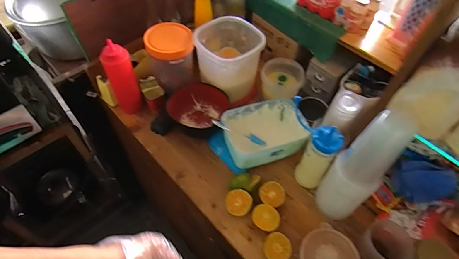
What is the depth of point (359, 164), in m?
0.524
